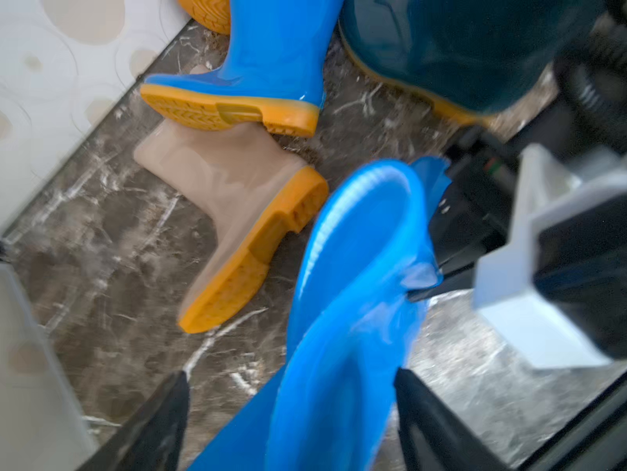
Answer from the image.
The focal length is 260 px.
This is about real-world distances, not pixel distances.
Measure the spot at 324,194 to the spot at 209,234, straight line.
0.176m
Estimate the camera's range to the spot at 209,234.
0.370m
Need depth of the spot at 30,81 from the camera.
0.353m
